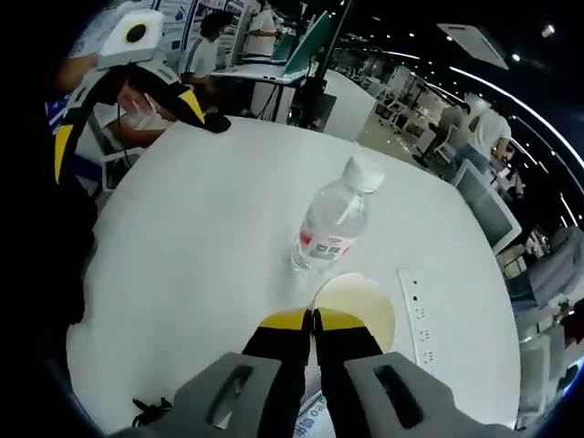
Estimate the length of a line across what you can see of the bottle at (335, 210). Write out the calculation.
Real size: about 5.7 cm
Edge pixels: (312, 201), (366, 223)
Size in pixels = sqrt((366 - 312)^2 + (223 - 201)^2) = 58 px
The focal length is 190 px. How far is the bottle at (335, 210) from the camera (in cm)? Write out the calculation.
Depth = focal length * real size / size in pixels = 190 * 5.7 / 58 = 18.7 cm
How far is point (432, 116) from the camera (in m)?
3.331
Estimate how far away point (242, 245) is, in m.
0.267
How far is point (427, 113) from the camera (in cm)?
334.2
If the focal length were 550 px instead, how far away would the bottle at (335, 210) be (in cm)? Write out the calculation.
Depth = focal length * real size / size in pixels = 550 * 5.7 / 58 = 54.1 cm
